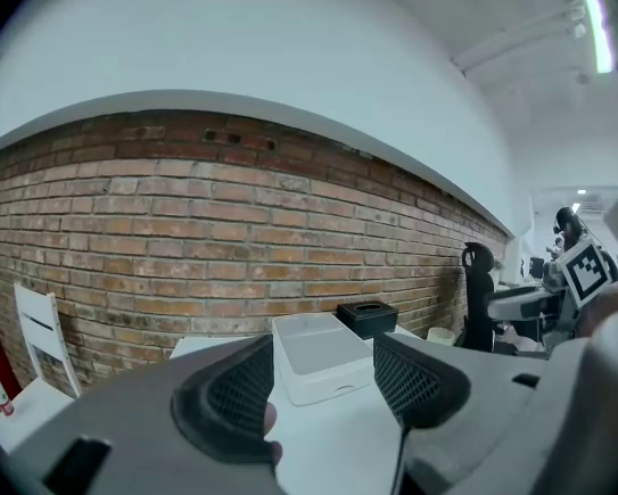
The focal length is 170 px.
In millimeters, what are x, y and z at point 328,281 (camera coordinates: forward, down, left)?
(596, 121, -68)

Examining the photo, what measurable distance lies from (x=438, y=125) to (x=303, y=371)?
3.543 feet

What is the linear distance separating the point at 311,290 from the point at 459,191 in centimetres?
92.9

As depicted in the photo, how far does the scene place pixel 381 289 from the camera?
2.246 ft

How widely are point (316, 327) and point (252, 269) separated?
256 mm

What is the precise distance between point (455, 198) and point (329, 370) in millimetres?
1237

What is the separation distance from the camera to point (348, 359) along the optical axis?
1.027 ft

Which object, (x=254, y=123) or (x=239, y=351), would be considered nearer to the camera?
(x=239, y=351)

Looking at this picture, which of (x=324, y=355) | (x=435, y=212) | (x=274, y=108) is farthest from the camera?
(x=435, y=212)

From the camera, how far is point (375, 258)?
0.66 meters

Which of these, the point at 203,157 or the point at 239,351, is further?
the point at 203,157

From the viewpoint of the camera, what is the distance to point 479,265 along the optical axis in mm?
687

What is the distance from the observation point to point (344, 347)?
35.7cm

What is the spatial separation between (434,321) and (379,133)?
42.50 inches

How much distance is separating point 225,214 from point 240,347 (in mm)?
478

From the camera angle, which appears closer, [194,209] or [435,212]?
[194,209]

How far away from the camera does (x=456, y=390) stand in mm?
32

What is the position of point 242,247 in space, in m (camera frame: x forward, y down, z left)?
(0.496, -0.001, 0.196)

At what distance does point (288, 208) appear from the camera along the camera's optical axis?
537mm

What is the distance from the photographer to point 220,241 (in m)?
0.47

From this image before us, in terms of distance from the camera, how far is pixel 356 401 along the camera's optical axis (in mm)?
272

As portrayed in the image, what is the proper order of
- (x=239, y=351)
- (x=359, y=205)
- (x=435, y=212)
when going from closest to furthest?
(x=239, y=351)
(x=359, y=205)
(x=435, y=212)

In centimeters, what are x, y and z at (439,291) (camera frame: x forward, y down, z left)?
(85.8, 26.9, -79.4)
